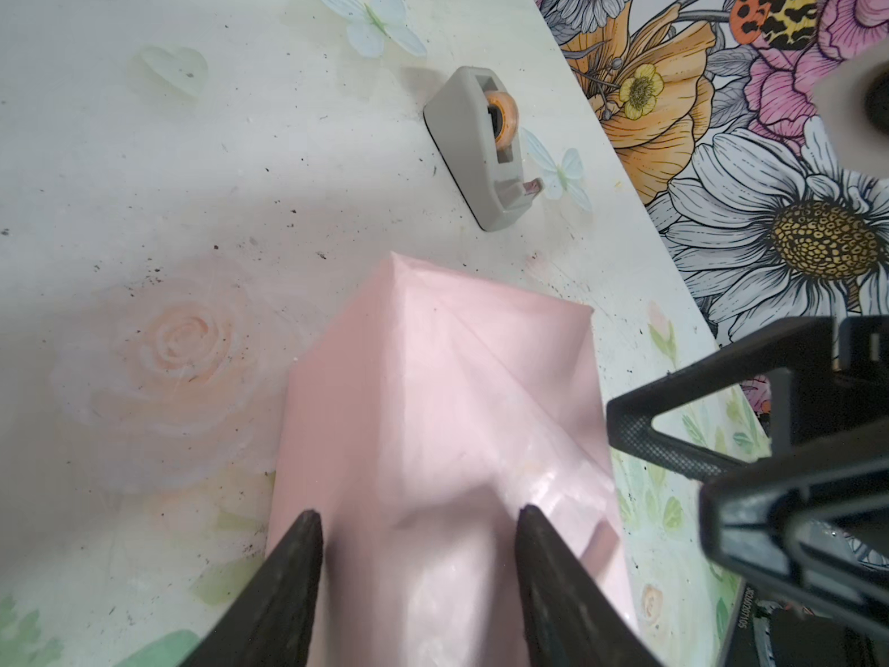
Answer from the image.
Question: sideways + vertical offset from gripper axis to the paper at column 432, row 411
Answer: Right: 0.4 centimetres; up: 2.6 centimetres

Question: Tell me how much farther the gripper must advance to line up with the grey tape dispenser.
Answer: 26.7 centimetres

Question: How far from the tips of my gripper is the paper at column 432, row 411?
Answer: 2.9 centimetres

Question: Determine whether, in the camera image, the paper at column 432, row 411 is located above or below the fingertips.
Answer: Above

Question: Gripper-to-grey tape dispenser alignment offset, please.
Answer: Right: 5.1 centimetres; up: 5.9 centimetres

